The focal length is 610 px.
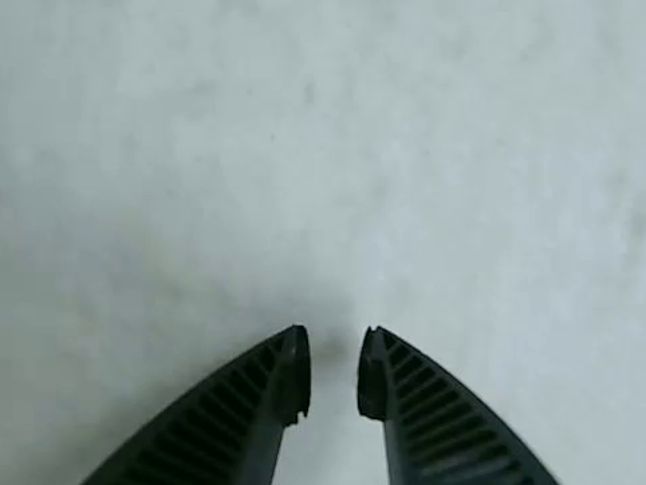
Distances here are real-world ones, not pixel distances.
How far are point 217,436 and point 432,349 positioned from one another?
0.234ft

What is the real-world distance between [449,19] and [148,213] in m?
0.09

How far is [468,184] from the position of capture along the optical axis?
15.2cm

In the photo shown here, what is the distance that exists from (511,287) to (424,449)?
0.08m

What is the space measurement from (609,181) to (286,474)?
114mm

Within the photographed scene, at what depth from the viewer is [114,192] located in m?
0.13

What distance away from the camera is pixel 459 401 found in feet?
0.33

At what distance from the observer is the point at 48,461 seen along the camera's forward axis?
0.410ft

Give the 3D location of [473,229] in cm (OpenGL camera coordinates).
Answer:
(3.8, 0.3, -15.3)

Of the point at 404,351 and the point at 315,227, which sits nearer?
the point at 404,351

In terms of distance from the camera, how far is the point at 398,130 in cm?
14.6

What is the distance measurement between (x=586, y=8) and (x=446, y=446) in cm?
12.6

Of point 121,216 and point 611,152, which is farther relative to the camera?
point 611,152

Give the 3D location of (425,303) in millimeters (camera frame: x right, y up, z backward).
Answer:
(25, -15, -150)

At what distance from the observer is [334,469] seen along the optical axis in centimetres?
14.4

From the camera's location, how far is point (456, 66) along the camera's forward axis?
15.0cm

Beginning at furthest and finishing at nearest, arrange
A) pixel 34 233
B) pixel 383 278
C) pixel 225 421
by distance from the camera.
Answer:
pixel 383 278 → pixel 34 233 → pixel 225 421

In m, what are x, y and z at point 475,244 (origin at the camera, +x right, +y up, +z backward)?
(0.038, -0.001, -0.154)

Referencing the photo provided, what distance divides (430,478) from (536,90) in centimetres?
10.9

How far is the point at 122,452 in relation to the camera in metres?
0.09

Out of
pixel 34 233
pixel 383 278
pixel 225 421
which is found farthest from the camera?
pixel 383 278

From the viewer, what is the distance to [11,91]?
12.1cm

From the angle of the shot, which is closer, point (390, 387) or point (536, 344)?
point (390, 387)
